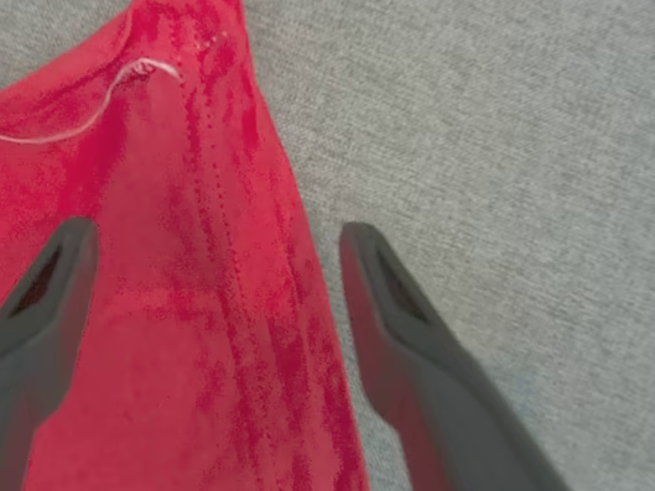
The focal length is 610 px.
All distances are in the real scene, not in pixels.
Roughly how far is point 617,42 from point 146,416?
14.5 centimetres

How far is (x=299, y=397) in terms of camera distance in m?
0.15

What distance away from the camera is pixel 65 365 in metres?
0.08

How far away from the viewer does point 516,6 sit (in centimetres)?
15.3

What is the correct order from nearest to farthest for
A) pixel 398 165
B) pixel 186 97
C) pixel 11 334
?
pixel 11 334 → pixel 186 97 → pixel 398 165

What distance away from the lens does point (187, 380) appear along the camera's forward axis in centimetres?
14.1

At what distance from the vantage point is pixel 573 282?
0.540ft

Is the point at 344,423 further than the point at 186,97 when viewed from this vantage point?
Yes

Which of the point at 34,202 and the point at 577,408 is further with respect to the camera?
the point at 577,408

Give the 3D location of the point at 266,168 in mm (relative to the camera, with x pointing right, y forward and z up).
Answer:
(-14, 140, 18)

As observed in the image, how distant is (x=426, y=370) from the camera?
8.2 centimetres

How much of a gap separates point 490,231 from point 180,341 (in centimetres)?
7.9

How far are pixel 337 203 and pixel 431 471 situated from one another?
0.08 meters

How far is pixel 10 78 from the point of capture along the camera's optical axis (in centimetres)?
12.6

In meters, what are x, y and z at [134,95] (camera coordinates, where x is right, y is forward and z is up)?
(-0.042, 0.126, 0.033)

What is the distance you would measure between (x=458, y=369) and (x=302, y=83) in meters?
0.08

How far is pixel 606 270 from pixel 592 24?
6.0 cm

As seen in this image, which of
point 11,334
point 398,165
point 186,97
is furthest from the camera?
point 398,165

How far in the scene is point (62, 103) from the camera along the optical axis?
0.411 feet

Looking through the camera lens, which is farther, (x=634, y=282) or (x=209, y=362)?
(x=634, y=282)

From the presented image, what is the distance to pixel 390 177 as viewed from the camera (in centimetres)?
15.1

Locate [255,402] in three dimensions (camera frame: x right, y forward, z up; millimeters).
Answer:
(-17, 145, -37)

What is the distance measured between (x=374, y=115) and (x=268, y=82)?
27 mm
